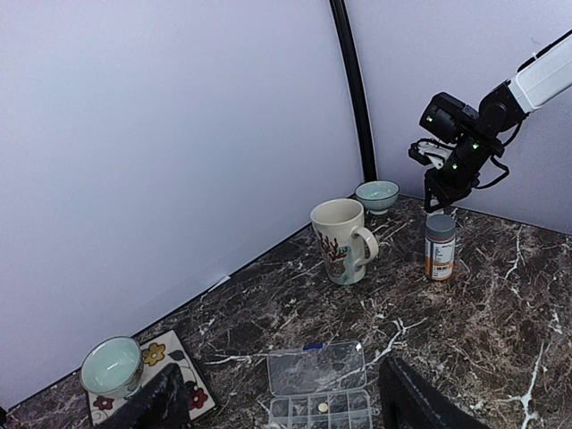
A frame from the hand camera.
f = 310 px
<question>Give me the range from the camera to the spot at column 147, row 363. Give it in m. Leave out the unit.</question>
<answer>0.460</answer>
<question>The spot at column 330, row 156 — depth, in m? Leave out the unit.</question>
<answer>0.825</answer>
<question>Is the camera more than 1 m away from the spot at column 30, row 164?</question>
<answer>nope</answer>
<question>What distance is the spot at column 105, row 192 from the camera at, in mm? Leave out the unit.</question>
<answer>489</answer>
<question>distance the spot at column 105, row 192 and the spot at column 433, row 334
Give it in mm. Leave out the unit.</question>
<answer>590</answer>
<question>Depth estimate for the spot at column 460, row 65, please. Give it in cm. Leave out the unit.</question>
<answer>56.4</answer>
